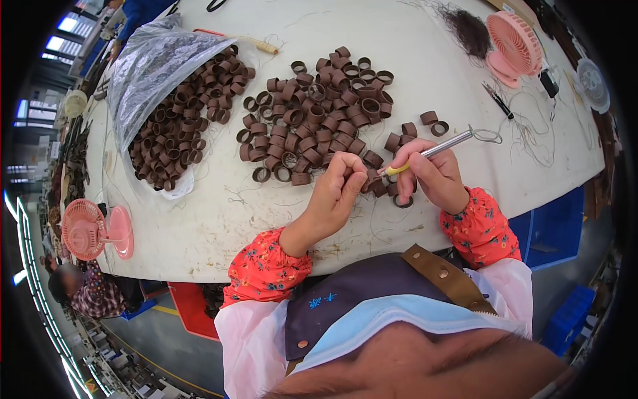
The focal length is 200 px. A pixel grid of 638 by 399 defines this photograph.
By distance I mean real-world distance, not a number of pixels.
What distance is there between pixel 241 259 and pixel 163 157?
0.971 ft

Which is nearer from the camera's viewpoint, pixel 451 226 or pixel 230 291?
pixel 451 226

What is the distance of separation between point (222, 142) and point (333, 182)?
0.279m

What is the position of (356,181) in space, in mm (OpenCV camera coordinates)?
(52, -26, 253)

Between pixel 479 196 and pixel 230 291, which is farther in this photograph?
pixel 230 291

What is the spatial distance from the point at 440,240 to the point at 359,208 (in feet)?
0.544

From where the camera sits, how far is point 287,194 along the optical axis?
364 mm

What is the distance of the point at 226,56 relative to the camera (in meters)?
0.340

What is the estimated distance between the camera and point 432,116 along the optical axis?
0.289 m

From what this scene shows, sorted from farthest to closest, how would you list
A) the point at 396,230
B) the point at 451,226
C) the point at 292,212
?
the point at 292,212 → the point at 396,230 → the point at 451,226

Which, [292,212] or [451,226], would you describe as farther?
[292,212]

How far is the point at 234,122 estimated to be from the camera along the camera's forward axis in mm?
377

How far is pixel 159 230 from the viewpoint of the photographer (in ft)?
1.425

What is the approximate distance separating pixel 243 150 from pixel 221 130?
3.66 inches

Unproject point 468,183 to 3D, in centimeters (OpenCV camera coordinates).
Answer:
(28.9, -3.6, 30.3)

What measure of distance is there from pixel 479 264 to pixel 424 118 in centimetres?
27.8

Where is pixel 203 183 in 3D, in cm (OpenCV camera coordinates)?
(-24.4, -4.0, 39.7)

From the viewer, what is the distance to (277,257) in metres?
0.282

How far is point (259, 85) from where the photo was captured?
0.361 meters

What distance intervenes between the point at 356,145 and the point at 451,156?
0.511 feet

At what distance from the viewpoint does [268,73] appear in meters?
0.359

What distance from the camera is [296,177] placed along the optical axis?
33.6 centimetres

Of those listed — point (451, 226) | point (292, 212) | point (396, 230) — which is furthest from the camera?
point (292, 212)
